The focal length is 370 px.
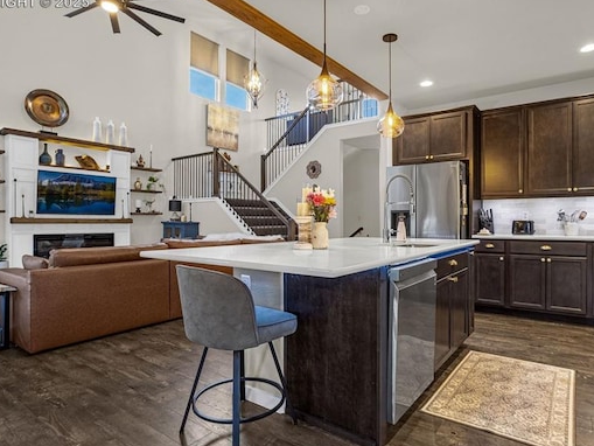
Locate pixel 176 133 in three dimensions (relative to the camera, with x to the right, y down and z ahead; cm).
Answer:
(-280, -210, 880)

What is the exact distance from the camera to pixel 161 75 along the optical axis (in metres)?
8.49

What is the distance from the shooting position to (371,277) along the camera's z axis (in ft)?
5.73

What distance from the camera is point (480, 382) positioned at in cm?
248

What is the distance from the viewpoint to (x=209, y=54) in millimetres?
9468

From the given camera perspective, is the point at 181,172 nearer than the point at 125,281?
No

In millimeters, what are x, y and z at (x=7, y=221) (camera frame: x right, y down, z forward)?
(-4661, -35, 6274)

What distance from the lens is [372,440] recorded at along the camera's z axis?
178 cm

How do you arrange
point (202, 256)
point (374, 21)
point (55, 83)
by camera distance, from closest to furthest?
point (202, 256)
point (374, 21)
point (55, 83)

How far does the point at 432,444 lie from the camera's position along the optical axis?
181 centimetres

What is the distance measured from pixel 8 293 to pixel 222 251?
7.51ft

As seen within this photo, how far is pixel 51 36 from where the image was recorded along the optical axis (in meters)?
6.86

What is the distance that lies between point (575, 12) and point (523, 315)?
3177 millimetres

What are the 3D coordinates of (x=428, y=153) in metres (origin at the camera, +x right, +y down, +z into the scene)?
(1.84, -0.97, 5.01)

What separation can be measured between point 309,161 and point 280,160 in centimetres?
190

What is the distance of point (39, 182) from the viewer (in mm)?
6548

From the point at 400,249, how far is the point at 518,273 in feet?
8.55

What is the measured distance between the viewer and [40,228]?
6.58 m

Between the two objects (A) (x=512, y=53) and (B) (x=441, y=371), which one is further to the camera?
(A) (x=512, y=53)

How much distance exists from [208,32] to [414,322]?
9.57 m

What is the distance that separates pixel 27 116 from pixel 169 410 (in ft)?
21.4

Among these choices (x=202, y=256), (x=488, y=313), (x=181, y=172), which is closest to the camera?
(x=202, y=256)

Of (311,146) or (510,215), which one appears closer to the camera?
(510,215)
